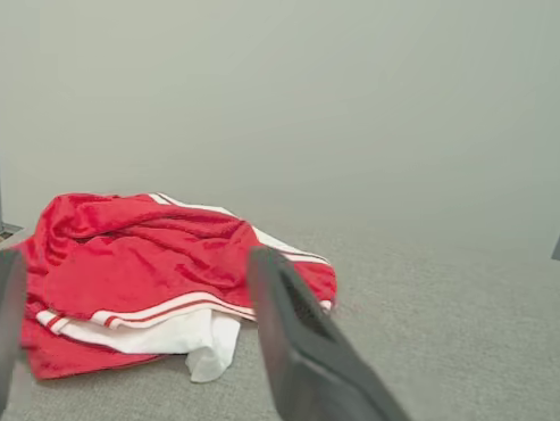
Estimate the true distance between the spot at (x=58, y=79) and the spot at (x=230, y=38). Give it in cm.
About 31.0 cm, straight-line.
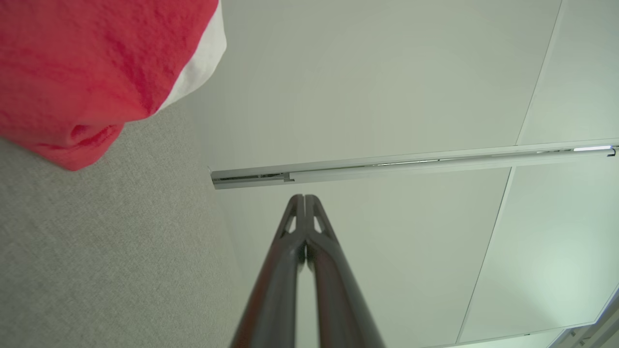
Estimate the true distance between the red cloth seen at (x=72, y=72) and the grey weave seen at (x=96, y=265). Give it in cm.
About 13.3 cm, straight-line.
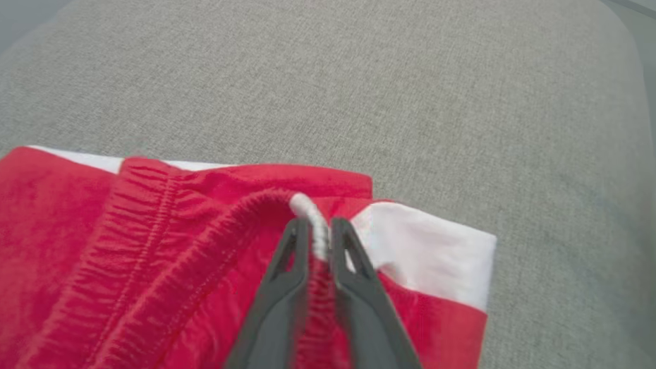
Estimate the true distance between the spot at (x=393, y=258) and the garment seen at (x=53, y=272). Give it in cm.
About 13.0 cm, straight-line.
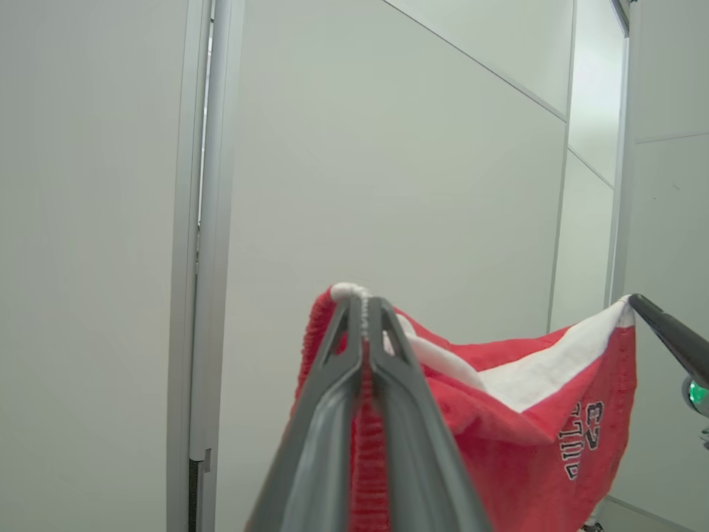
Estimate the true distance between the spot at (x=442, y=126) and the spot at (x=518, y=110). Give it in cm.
About 26.3 cm, straight-line.
